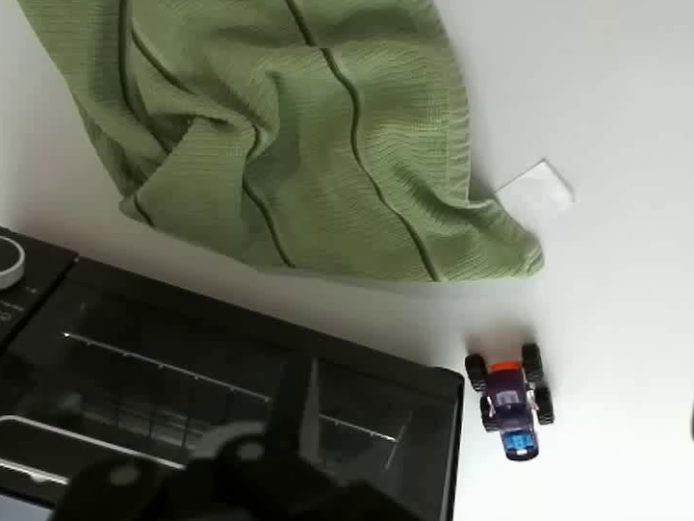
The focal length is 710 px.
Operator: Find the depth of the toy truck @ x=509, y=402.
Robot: ~18.9 in
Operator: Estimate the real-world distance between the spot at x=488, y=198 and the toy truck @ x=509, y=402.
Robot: ~5.6 in
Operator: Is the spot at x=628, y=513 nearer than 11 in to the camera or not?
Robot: no
